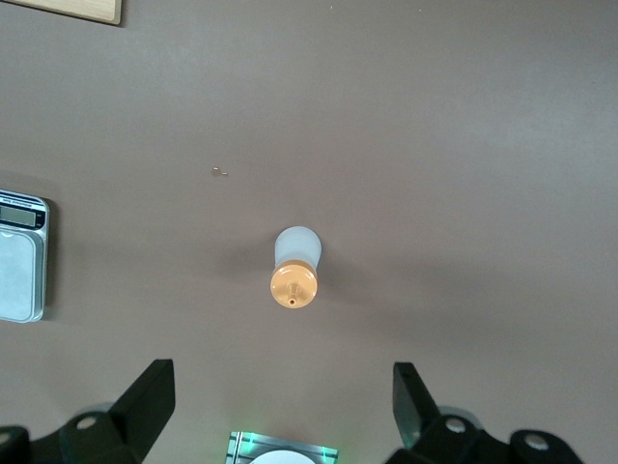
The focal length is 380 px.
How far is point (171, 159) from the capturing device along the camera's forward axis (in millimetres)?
550

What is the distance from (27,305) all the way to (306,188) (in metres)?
0.466

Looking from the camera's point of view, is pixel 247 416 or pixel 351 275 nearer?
pixel 351 275

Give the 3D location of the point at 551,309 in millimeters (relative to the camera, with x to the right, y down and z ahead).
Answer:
(387, 123, 597)

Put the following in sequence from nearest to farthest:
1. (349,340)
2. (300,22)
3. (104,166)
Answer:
1. (300,22)
2. (104,166)
3. (349,340)

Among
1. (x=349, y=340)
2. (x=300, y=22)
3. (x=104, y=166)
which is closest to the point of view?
(x=300, y=22)

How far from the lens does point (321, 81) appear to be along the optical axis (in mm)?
521

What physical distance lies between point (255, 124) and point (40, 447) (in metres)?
0.484

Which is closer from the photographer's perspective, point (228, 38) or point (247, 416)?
point (228, 38)

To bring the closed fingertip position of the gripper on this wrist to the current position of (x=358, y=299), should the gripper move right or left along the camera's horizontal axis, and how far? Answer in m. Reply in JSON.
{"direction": "right", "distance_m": 0.086}

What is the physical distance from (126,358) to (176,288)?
15.9 cm

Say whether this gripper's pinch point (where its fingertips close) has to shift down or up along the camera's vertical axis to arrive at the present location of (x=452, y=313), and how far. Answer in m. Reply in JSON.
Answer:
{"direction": "down", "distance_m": 0.069}

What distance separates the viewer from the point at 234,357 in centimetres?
62.5

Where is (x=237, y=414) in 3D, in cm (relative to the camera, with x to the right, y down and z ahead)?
(-13.1, 31.7, 65.2)

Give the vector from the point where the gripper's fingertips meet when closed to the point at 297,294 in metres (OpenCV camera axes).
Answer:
(-0.004, 0.007, 0.251)

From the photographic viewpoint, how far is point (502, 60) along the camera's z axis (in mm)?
512

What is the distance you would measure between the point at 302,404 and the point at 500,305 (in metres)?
0.369

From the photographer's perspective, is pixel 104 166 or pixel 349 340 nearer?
pixel 104 166

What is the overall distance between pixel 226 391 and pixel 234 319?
0.448ft

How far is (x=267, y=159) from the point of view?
0.547 meters

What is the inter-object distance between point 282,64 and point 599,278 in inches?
23.02

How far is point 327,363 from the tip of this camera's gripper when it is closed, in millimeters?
490

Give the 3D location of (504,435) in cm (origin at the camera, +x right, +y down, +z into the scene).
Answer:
(34.1, 35.6, 65.4)

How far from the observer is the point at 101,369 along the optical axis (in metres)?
0.634

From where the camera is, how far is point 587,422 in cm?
64.5

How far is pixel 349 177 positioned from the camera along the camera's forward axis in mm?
552

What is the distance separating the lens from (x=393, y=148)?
0.541m
